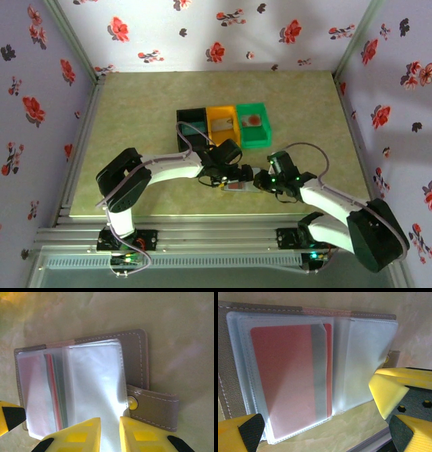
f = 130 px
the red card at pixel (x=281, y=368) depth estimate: 8.9 cm
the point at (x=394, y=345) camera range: 16.1 cm
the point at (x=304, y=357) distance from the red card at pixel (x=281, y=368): 1.8 cm
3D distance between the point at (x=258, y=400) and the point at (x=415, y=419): 10.2 cm
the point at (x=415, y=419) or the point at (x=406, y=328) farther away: the point at (x=406, y=328)
